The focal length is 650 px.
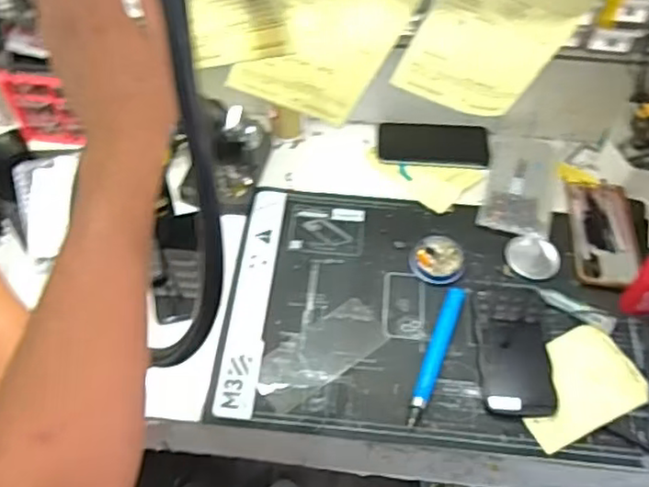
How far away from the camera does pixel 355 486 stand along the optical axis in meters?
1.39

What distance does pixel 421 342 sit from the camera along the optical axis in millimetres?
762

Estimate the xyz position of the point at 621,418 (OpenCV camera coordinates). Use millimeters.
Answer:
(324, 191, 702)

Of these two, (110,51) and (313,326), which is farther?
(313,326)

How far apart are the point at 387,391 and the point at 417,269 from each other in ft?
0.54

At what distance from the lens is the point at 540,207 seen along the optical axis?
0.85m

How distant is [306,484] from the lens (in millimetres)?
1409

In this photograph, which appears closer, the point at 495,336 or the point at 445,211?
the point at 495,336

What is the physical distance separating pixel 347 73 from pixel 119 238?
0.23 m

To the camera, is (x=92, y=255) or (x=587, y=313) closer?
(x=92, y=255)

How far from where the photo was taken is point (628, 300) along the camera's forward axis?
76.4 centimetres

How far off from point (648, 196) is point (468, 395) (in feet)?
1.25

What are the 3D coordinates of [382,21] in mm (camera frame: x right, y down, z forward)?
(43, -165, 478)

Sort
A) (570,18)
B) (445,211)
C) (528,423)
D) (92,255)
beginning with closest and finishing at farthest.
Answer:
(92,255)
(570,18)
(528,423)
(445,211)

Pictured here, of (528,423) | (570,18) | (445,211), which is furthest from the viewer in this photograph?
(445,211)

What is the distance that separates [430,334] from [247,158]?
33.0 cm

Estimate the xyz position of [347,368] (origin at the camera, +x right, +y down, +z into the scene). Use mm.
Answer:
(27, 144, 741)

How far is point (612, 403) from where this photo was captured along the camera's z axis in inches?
27.77

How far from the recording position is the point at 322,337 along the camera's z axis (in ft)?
2.51

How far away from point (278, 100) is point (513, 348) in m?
0.41

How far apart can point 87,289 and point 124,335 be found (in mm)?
36

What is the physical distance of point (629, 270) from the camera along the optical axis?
798 millimetres

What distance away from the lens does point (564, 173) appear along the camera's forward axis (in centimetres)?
88.9
